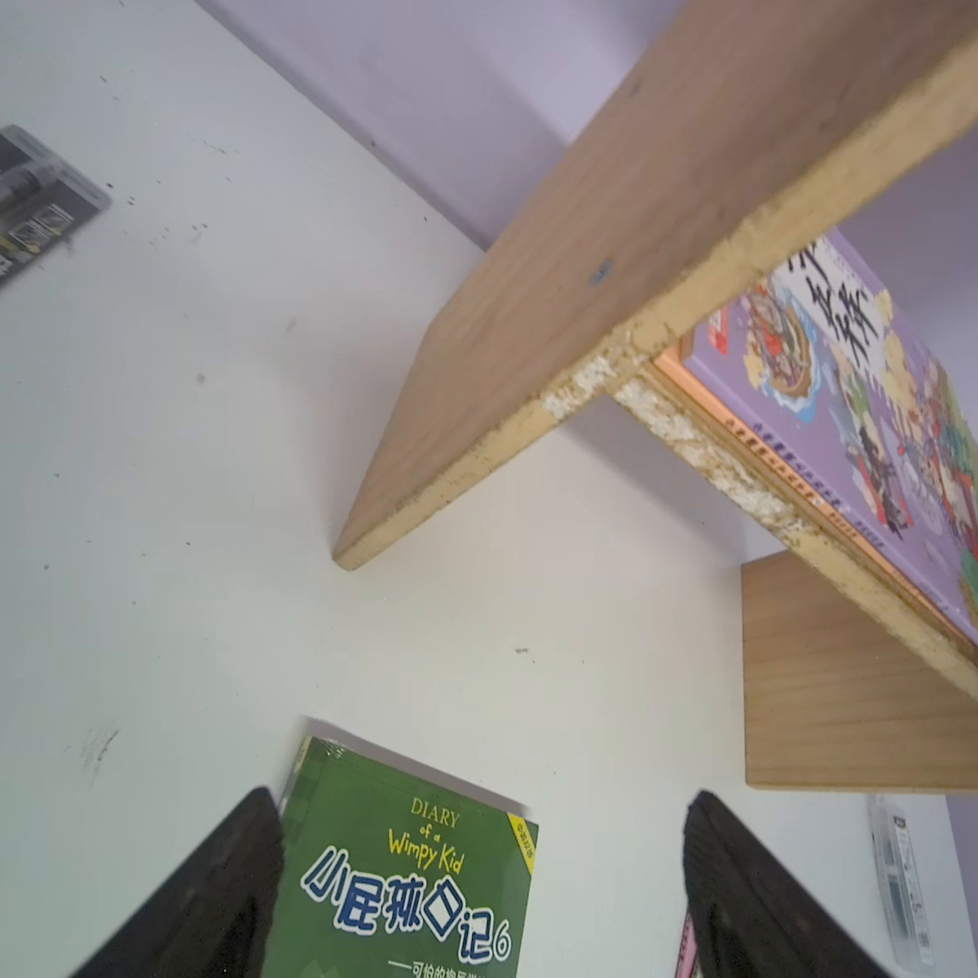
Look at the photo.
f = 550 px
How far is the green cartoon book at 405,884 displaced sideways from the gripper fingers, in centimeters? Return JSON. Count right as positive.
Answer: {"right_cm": -3.9}
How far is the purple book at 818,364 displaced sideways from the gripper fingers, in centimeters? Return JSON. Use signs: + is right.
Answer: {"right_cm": 13.0}
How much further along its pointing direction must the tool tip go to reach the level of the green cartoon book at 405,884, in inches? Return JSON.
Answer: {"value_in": 3.9}
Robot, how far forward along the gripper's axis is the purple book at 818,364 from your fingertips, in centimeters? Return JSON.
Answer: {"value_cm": 14.9}
